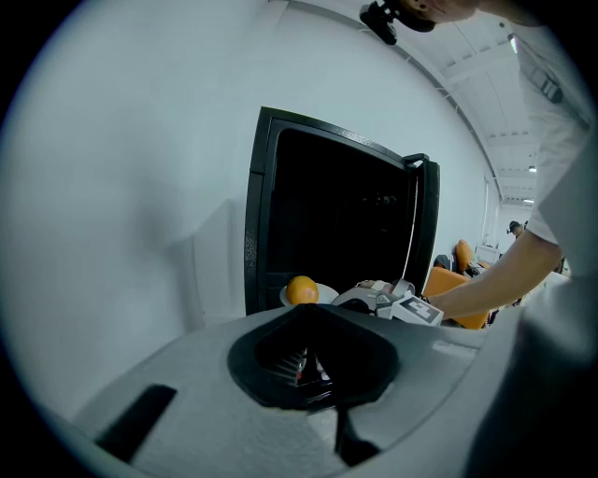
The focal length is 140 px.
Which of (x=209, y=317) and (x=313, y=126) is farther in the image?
(x=209, y=317)

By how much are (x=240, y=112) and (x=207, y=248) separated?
602mm

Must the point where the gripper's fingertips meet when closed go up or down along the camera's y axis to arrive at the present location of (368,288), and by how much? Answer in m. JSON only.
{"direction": "down", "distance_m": 0.038}

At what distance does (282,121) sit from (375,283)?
1.073ft

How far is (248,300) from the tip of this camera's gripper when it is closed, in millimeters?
154

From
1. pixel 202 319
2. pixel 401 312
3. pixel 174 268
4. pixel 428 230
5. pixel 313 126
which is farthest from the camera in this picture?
pixel 202 319

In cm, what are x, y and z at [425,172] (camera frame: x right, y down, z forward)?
(28.9, -15.1, 24.5)

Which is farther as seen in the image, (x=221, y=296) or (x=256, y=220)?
(x=221, y=296)

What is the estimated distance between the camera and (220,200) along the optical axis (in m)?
0.508

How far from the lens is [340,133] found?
0.211 m

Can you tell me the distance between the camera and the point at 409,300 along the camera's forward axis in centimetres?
16.9

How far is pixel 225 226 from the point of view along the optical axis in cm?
53.1

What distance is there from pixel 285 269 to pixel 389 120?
1.075 m

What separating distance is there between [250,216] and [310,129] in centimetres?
17.0

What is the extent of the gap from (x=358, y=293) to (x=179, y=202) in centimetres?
66.3

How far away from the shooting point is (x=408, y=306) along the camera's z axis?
15.4 centimetres

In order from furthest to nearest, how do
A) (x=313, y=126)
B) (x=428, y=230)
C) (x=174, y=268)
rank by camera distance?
(x=174, y=268)
(x=428, y=230)
(x=313, y=126)

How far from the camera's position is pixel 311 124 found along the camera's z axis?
19.5 centimetres

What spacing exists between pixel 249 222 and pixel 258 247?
0.040 m

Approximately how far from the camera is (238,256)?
1.857 feet

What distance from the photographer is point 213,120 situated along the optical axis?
1.421ft

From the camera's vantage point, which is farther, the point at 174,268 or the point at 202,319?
the point at 202,319

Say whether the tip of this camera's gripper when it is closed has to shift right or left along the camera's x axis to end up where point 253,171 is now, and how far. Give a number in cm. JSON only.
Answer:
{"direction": "left", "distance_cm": 7.5}

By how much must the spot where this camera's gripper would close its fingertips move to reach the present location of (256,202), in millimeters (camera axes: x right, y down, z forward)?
(-72, -105, 86)

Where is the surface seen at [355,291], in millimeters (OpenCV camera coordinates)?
(102, 101, 242)

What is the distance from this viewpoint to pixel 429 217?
0.849ft

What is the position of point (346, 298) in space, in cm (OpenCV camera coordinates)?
(8.9, 11.9, 25.5)
